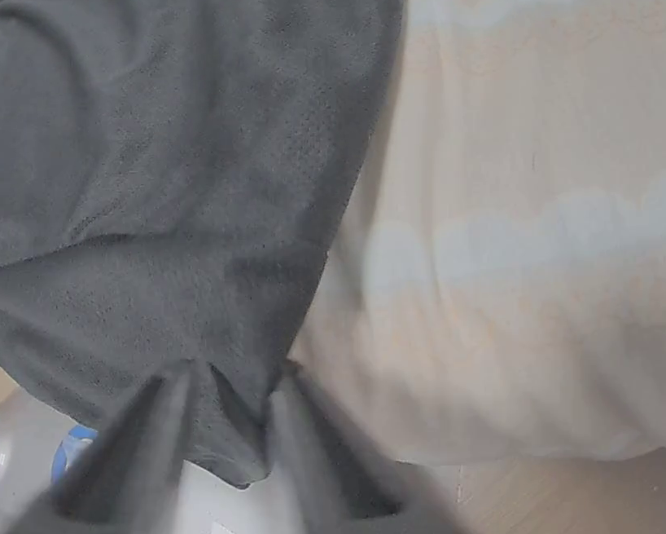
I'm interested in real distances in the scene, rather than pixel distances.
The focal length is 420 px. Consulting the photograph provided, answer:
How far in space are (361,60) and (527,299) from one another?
0.270 feet

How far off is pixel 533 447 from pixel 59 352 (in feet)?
0.540

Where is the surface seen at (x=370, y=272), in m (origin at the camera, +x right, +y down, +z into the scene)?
(0.010, 0.002, 0.116)

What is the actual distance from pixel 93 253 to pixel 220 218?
60mm

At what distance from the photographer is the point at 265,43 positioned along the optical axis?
0.456 feet

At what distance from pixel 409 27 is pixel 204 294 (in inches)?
4.39

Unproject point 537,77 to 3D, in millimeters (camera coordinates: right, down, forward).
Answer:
(62, -50, 113)

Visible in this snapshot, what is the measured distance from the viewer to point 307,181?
4.53 inches

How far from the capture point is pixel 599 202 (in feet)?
0.327

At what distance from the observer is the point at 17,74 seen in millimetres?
202

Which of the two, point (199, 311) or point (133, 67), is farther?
point (133, 67)

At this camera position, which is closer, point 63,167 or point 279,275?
point 279,275

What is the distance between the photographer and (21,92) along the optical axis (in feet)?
0.627

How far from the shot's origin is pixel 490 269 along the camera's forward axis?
0.347 ft

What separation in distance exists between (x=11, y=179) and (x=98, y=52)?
8.4 centimetres

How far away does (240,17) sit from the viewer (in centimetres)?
14.9

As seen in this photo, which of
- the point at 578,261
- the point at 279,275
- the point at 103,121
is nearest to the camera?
the point at 578,261

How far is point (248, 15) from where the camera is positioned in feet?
0.487

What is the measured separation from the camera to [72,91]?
6.66 inches

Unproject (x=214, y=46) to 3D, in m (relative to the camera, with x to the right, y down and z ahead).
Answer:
(-0.045, -0.087, 0.148)

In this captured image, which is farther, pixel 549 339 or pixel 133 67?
pixel 133 67

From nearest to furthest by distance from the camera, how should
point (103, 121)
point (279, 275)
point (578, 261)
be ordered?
point (578, 261) < point (279, 275) < point (103, 121)

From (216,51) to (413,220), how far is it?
0.334ft
